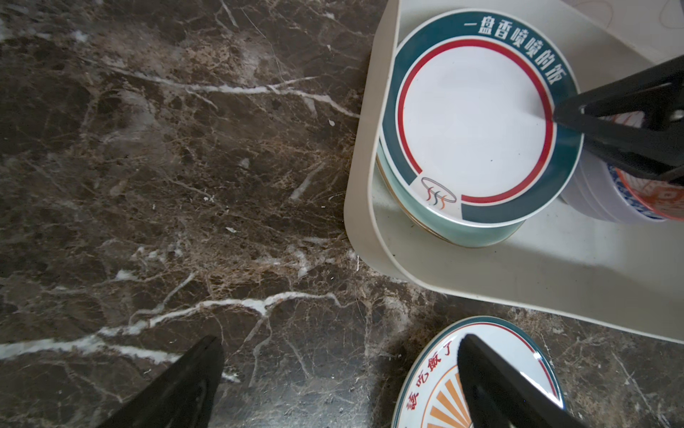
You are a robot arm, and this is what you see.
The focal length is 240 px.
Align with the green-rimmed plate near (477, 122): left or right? right
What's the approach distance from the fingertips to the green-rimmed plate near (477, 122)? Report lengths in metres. approx. 0.158 metres
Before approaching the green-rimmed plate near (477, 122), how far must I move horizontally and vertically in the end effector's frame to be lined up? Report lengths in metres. 0.124 metres right and 0.060 metres up
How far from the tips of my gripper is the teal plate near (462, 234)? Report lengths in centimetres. approx. 15.5 centimetres
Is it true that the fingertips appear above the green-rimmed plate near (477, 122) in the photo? no
